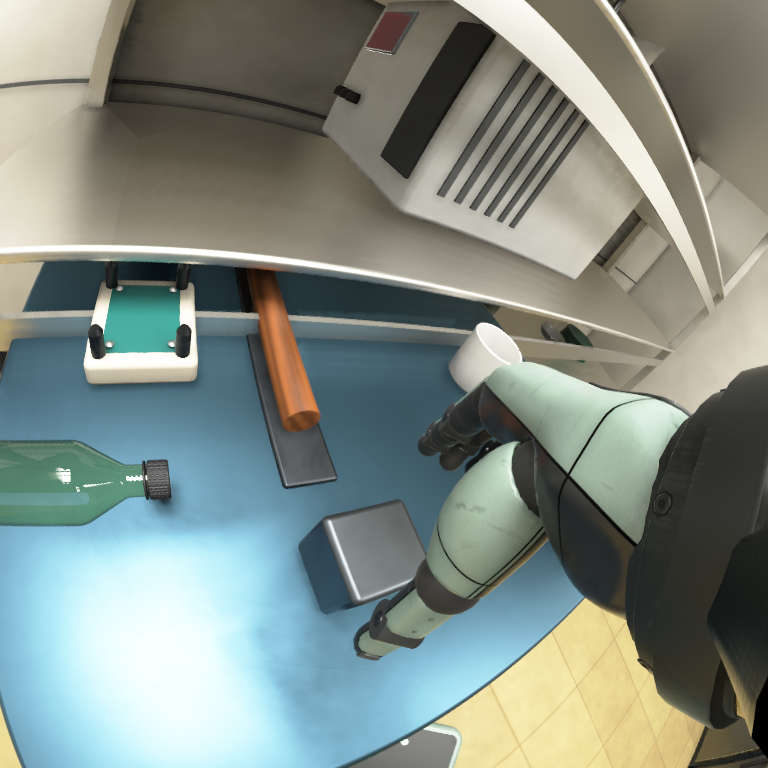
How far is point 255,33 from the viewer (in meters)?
0.542

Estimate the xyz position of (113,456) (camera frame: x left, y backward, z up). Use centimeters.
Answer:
(24.6, -26.1, -6.6)

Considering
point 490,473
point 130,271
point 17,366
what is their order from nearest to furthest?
point 490,473, point 17,366, point 130,271

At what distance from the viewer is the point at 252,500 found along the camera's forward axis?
0.306 meters

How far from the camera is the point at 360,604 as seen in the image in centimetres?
21.2

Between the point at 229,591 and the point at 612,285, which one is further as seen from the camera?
the point at 612,285

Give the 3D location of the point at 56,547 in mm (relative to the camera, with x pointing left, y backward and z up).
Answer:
(264, -186, -132)

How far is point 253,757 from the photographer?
0.155 m

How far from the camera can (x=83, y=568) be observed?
0.190 m

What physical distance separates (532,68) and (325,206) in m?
0.402

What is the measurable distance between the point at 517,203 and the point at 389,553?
0.648 meters

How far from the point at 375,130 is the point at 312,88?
368 mm

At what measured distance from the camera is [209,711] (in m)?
0.169

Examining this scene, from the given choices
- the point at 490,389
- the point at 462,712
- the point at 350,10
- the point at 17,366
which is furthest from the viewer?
the point at 462,712

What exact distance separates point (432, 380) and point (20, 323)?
1.830 ft

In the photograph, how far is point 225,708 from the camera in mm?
176

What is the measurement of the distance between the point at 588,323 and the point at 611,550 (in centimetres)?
89.7

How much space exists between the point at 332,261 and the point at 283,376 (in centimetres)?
14.5

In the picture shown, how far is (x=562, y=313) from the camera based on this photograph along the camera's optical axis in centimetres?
70.9

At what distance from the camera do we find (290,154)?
0.621m

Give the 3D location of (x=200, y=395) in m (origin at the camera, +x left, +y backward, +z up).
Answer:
(0.193, -0.348, -0.012)

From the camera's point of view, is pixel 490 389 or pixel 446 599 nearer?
pixel 446 599
